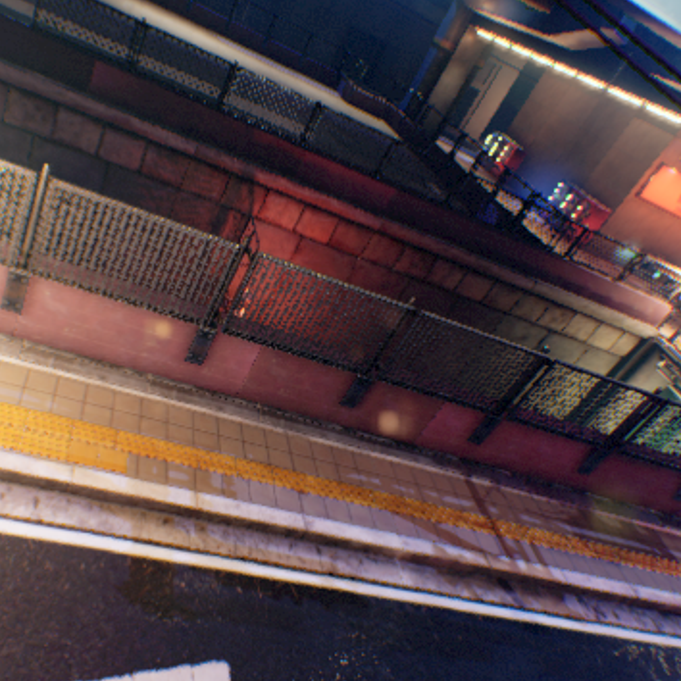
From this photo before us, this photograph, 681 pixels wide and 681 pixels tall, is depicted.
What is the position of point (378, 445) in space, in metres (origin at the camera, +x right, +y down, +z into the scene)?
(0.51, 1.60, 9.34)

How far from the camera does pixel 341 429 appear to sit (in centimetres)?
916

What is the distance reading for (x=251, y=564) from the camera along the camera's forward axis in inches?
260

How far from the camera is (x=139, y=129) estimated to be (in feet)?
52.5

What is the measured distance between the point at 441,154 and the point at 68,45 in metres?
18.8

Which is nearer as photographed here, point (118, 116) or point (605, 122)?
point (118, 116)

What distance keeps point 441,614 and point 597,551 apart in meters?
3.74

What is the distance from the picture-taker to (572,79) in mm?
36638

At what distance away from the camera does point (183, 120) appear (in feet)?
54.1

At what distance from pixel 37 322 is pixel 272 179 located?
11.4 metres

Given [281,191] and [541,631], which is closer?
[541,631]

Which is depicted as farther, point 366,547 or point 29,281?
point 366,547

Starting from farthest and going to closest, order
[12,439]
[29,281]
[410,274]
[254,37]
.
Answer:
[254,37], [410,274], [29,281], [12,439]

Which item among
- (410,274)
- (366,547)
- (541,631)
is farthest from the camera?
(410,274)

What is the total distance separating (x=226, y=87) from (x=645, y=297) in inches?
650

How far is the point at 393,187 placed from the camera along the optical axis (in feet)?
62.9

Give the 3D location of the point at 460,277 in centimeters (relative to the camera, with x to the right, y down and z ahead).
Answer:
(381, -200, 2123)

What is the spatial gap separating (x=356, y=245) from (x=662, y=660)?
1357cm

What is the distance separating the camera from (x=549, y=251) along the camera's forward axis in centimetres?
2174

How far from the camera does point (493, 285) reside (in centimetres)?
2171

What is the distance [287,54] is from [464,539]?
34536 millimetres

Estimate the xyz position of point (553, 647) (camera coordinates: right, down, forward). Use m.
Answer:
(2.63, 3.91, 8.04)

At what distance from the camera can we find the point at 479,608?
7.92 meters
